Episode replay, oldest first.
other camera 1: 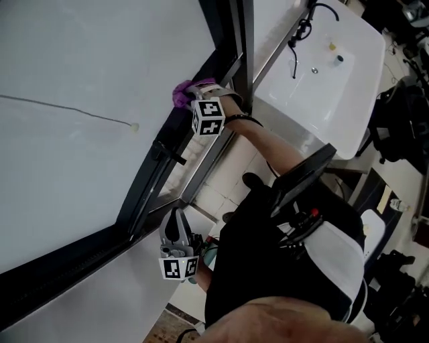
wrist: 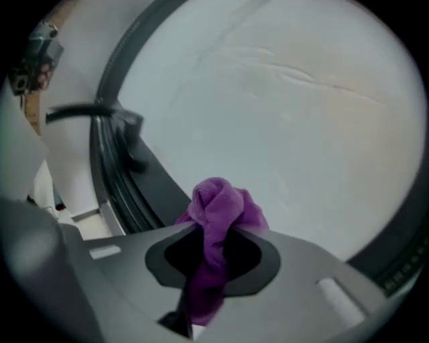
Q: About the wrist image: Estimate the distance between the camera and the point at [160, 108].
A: 0.162 m
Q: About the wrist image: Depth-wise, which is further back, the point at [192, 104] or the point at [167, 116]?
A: The point at [167, 116]
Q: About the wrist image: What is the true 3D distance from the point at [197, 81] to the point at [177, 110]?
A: 0.057 m
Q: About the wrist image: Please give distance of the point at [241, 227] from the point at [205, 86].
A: 0.177 m
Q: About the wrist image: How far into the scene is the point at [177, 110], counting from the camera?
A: 0.149 m
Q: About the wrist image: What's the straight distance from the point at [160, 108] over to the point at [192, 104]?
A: 0.077 m
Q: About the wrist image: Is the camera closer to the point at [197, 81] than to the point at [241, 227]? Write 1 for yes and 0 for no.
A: 0
